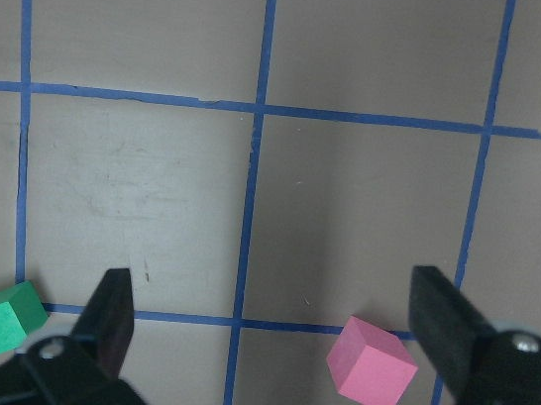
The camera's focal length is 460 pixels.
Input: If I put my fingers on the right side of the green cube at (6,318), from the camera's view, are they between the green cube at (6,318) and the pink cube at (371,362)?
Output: yes
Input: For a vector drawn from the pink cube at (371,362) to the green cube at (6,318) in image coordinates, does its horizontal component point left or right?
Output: left
